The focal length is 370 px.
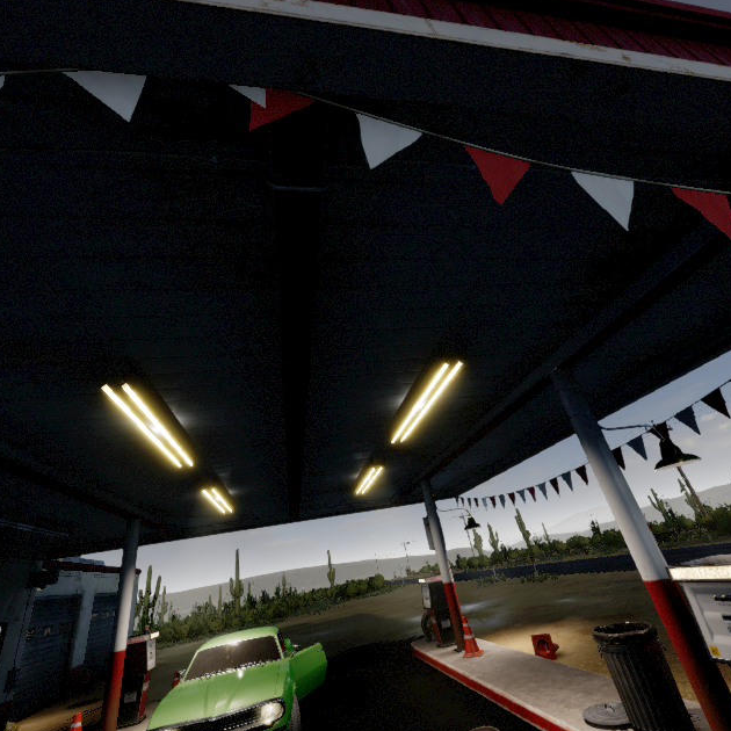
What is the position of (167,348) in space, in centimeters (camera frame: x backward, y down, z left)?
(-356, -16, 190)

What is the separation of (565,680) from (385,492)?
713 cm

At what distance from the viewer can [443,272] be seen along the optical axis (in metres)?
3.25

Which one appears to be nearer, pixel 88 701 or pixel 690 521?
pixel 88 701

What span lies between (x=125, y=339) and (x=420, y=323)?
9.18 feet

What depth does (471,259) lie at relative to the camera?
317 cm

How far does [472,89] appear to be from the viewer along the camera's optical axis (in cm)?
172

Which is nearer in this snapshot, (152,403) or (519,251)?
(519,251)

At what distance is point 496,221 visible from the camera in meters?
2.84

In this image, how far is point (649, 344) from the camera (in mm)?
5338

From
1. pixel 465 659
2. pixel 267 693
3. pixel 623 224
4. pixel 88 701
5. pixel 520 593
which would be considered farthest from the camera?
pixel 520 593

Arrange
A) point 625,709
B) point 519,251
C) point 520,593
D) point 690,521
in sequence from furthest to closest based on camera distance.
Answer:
point 690,521
point 520,593
point 625,709
point 519,251

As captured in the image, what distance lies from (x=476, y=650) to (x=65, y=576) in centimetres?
1474

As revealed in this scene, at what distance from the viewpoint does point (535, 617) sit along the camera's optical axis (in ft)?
37.0

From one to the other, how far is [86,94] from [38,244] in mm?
1121

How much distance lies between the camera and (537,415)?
756 cm

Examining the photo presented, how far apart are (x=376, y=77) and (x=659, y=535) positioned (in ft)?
124

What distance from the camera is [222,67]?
4.91 feet

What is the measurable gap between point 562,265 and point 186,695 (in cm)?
780

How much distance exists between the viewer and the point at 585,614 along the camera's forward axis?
400 inches

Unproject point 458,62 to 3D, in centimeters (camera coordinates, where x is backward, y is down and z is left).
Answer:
(-161, -132, -41)

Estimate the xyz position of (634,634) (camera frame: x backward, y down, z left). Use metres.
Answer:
(-3.99, 2.88, -2.88)

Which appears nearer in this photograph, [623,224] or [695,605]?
[623,224]
